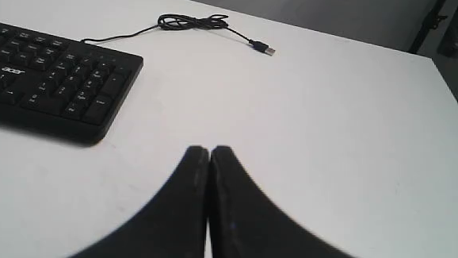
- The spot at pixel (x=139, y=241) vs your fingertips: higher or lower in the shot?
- The spot at pixel (x=139, y=241) is lower in the shot.
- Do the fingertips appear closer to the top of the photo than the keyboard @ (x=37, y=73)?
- No.
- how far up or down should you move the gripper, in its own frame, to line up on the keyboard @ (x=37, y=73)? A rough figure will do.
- Shift 5 cm down.
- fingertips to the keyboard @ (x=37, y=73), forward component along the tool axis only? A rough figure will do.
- Something like 27 cm.
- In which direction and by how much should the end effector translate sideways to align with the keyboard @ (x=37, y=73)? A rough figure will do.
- Roughly 17 cm left for the keyboard @ (x=37, y=73).
